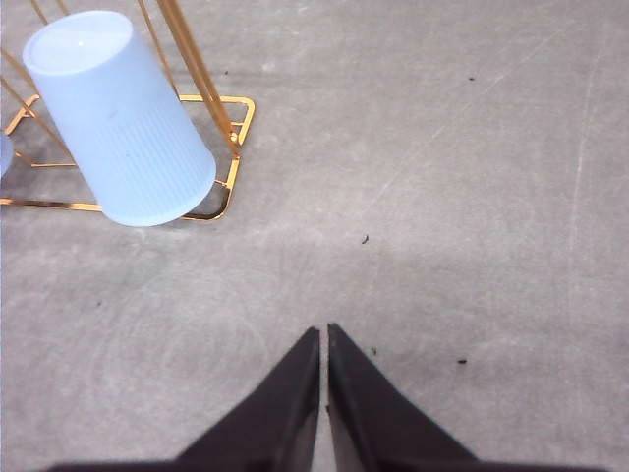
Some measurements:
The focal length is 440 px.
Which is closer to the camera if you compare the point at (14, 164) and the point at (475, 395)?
the point at (475, 395)
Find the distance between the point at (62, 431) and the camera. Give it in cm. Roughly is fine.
28 centimeters
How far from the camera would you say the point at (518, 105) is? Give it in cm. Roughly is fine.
37 centimeters
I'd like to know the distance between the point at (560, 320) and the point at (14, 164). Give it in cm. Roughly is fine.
45 centimeters
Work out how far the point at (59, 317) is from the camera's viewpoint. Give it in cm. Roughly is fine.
32 centimeters
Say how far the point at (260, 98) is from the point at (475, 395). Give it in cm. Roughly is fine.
30 centimeters
